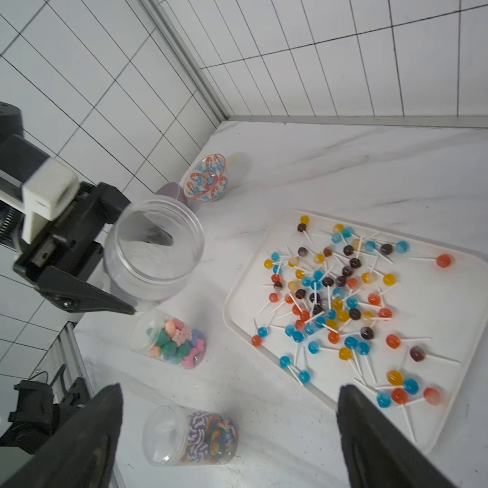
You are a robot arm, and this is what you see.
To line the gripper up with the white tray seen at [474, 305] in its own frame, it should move 26.0 cm to the right and 9.6 cm down.
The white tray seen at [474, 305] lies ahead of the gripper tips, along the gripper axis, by 17.3 cm.
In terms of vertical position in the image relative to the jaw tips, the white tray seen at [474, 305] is further up.
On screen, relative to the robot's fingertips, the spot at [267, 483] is lower.
